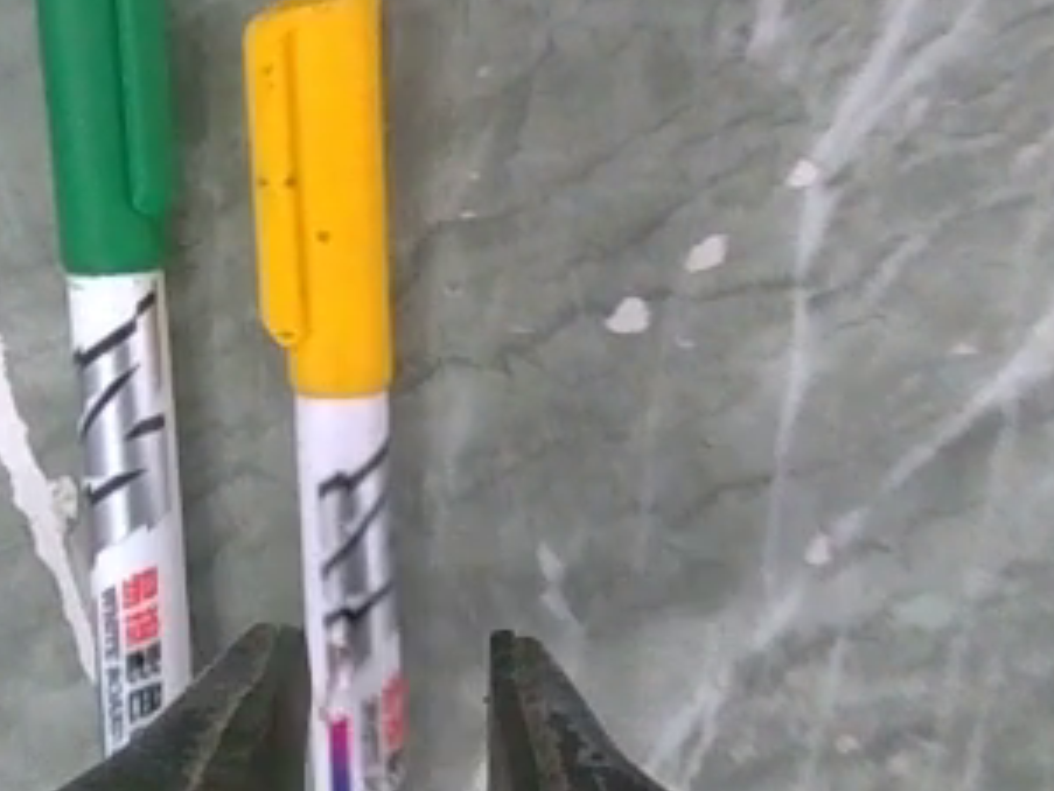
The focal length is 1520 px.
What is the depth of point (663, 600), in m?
0.175
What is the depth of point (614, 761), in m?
0.105
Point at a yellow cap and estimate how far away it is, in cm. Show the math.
Position in the image: (316, 33)
Edges: (257, 193), (383, 189)
Size in the image = √((383 − 257)² + (193 − 189)²) = 126 px
Actual size ≈ 1.3 cm
Depth = focal length × actual size ÷ size in the image = 1520 × 1.3 ÷ 126 = 15.7 cm
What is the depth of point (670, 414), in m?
0.170
